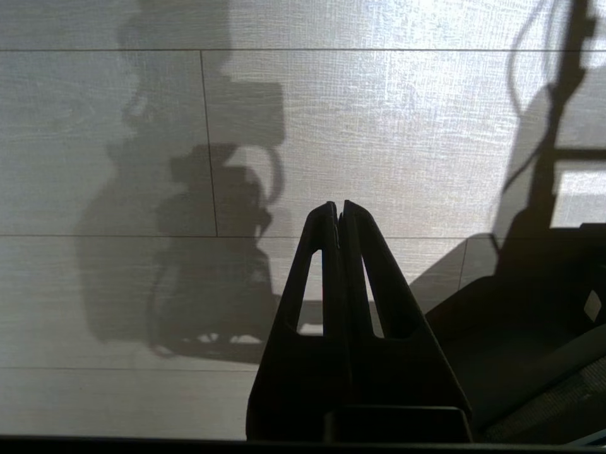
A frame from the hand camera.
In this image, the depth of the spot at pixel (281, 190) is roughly 437 millimetres.
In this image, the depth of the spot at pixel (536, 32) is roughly 373 millimetres.
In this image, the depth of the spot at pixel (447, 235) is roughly 454 millimetres.
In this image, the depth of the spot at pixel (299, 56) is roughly 386 millimetres.
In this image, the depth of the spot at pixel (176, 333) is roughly 513 millimetres.
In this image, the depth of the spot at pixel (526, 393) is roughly 306 millimetres.
